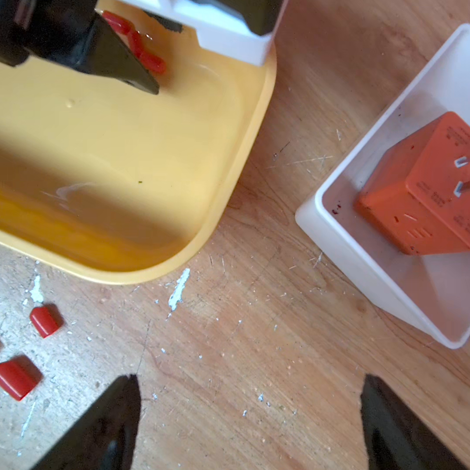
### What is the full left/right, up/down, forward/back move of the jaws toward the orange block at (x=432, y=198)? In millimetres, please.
Right 100 mm, then up 27 mm, then forward 96 mm

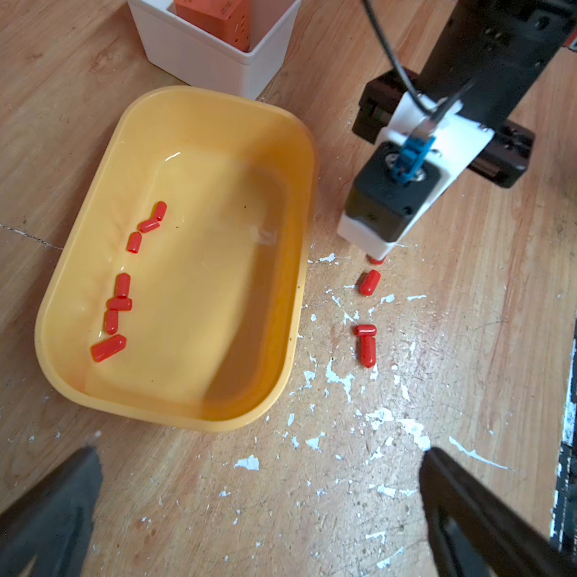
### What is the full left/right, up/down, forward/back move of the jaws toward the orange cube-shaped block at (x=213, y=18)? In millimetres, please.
Left 40 mm, then up 161 mm, then forward 338 mm

